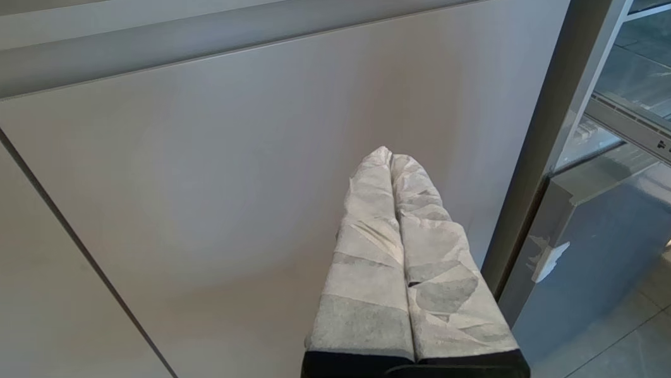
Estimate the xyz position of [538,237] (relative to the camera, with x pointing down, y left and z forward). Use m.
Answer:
(0.077, -0.321, 0.645)

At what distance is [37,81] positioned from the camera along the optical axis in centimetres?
26.4

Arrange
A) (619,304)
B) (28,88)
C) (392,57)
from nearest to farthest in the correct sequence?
(28,88), (392,57), (619,304)

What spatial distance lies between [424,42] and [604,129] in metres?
0.389

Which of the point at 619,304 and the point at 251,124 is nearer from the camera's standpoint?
the point at 251,124

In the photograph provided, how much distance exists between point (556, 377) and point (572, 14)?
104.3 centimetres

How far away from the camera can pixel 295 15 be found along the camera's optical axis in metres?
0.313

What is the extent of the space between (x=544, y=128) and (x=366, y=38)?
13.42 inches

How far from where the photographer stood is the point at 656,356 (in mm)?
1149

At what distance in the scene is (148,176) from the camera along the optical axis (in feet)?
1.076

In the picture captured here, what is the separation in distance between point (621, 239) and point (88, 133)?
0.876 metres

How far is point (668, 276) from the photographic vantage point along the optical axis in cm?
132.8

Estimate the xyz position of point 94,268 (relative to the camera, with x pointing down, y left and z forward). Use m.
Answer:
(0.068, 0.204, 0.358)

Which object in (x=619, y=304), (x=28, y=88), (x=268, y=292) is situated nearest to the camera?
(x=28, y=88)

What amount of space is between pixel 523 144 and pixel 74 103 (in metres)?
0.500

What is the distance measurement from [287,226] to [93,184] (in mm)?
181

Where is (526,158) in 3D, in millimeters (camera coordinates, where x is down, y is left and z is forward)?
(-44, -280, 600)

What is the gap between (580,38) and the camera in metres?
0.468

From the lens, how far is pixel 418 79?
1.288ft

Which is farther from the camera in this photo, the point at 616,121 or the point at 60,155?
the point at 616,121

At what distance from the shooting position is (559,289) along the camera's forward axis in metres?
0.776

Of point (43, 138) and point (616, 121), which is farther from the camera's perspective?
point (616, 121)

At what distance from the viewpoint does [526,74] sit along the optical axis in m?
0.457
